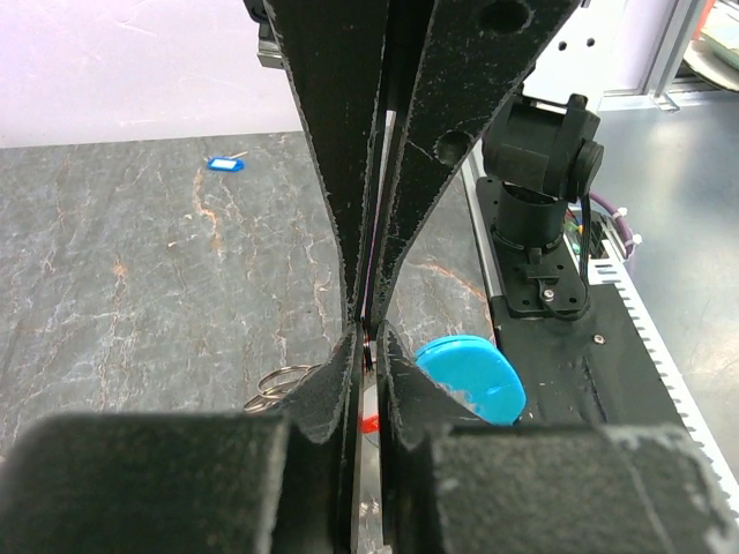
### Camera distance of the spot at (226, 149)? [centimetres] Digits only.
61.7

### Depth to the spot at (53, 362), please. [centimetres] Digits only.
38.6

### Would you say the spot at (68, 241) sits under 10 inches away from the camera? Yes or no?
no

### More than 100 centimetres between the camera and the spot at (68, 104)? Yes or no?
no

